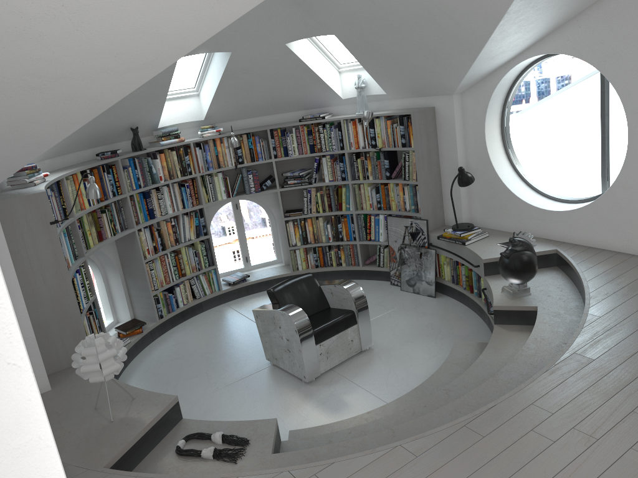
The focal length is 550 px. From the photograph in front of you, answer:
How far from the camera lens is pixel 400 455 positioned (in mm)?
2776

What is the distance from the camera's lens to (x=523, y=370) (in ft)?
11.9

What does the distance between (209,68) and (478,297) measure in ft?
12.4

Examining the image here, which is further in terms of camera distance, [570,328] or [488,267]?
[488,267]

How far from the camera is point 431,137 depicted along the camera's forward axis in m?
6.09

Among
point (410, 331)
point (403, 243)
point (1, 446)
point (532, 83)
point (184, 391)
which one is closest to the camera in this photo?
point (1, 446)

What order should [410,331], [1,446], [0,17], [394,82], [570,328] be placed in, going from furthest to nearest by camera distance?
[394,82], [410,331], [570,328], [0,17], [1,446]

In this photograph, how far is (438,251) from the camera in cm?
611

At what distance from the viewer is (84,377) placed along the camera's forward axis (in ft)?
11.2

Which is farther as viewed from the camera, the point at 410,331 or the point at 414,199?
the point at 414,199

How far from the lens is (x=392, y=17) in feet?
15.0

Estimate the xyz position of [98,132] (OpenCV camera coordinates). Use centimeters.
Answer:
(-224, -91, 561)

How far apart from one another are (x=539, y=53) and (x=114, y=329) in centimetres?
509

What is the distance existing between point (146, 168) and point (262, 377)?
264 cm

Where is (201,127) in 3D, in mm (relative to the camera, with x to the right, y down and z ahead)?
(-1383, -1122, 6503)

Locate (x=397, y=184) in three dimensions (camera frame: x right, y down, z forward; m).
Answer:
(0.92, -0.45, 6.48)

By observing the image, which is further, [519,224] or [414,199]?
[414,199]

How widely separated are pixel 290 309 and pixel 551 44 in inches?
130

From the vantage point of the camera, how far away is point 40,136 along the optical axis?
3067mm

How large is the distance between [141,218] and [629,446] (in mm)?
5000

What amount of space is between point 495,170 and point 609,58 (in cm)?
159

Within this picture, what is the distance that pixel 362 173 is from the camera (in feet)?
21.8

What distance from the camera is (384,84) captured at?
20.1 ft
